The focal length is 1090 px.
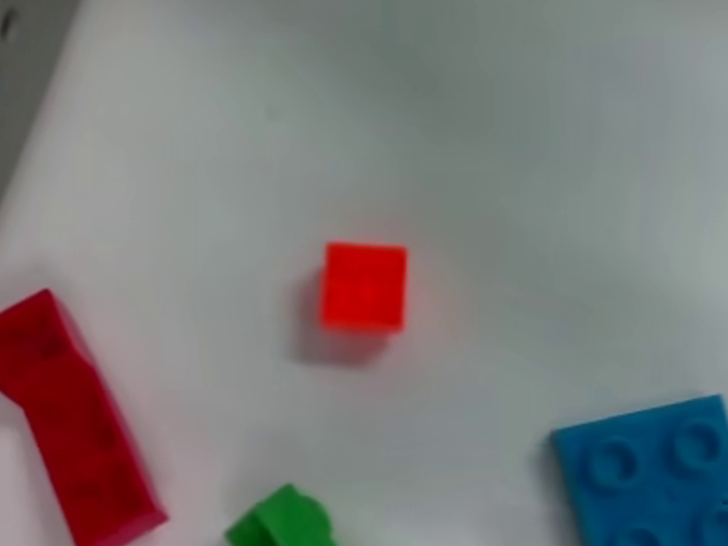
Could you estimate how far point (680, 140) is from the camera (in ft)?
0.734

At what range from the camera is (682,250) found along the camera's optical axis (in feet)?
0.721

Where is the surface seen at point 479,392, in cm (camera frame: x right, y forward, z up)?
(2.3, 21.5, -2.4)

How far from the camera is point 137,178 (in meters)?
0.224

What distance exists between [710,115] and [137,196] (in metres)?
0.118

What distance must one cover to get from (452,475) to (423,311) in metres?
0.032

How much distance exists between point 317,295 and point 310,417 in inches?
0.96

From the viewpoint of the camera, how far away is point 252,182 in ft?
0.734

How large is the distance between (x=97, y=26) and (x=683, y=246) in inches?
5.08

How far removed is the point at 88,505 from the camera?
202 mm

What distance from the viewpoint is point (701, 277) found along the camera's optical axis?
0.219m

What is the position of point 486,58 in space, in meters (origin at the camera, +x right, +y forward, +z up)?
(0.025, 0.228, 0.045)

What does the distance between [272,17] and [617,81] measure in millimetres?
73

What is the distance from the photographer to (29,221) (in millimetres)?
223

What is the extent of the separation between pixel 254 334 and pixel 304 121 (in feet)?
0.149

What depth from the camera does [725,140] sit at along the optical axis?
224mm

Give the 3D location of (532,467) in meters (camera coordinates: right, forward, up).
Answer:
(0.033, 0.213, -0.038)

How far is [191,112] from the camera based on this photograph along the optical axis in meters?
0.226
